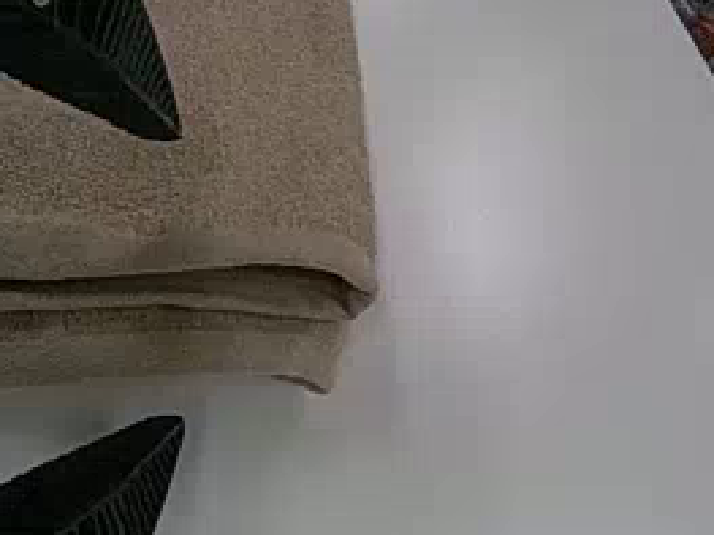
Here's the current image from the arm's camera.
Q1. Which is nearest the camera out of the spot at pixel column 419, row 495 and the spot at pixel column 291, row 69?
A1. Of the spot at pixel column 419, row 495 and the spot at pixel column 291, row 69, the lower depth value goes to the spot at pixel column 419, row 495.

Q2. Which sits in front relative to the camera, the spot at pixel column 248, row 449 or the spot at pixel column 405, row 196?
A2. Looking at the spot at pixel column 248, row 449 and the spot at pixel column 405, row 196, what sits nearer the lens is the spot at pixel column 248, row 449.

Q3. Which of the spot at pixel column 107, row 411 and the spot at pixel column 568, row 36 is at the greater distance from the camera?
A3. Between the spot at pixel column 568, row 36 and the spot at pixel column 107, row 411, the one that lies farther from the camera is the spot at pixel column 568, row 36.

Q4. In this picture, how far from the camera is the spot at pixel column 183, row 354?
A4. The image puts the spot at pixel column 183, row 354 at a depth of 21 centimeters.

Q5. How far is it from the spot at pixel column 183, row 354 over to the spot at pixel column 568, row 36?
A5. The real-world distance between the spot at pixel column 183, row 354 and the spot at pixel column 568, row 36 is approximately 37 centimeters.

